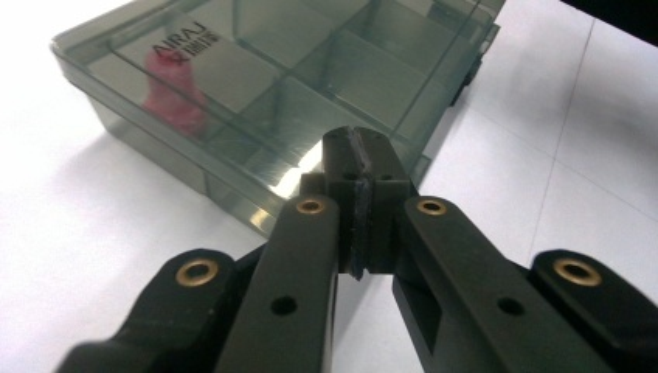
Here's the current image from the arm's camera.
> Let me know the depth of the box located at [272, 76].
1: 143 mm 2: 693 mm 3: 315 mm 4: 1524 mm
1: 143 mm
> What's the z-distance of the surface at [449, 207] from the camera?
1: 81 mm 2: 203 mm 3: 128 mm
1: 81 mm
> What distance is the surface at [39, 151] from the camera at?
1: 703 mm 2: 145 mm 3: 66 mm 4: 320 mm
2: 145 mm
> Say the depth of the surface at [588, 156].
1: 233 mm 2: 440 mm
1: 233 mm
> How far off is the surface at [39, 151] from the box located at [272, 76]?
1: 107 mm 2: 33 mm 3: 192 mm 4: 59 mm
1: 107 mm
> The surface at [633, 139]: how much farther than the surface at [183, 143]?
1: 138 mm 2: 204 mm 3: 304 mm
1: 138 mm
